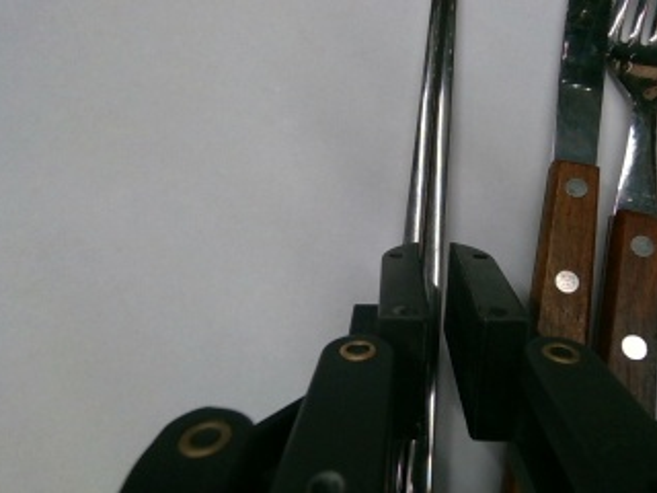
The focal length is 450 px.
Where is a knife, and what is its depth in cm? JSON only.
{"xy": [561, 290], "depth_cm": 11.1}
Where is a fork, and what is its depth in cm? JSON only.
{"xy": [645, 33], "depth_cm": 14.4}
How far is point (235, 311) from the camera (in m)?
0.123
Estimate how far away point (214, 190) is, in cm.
13.6
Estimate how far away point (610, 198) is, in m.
0.128
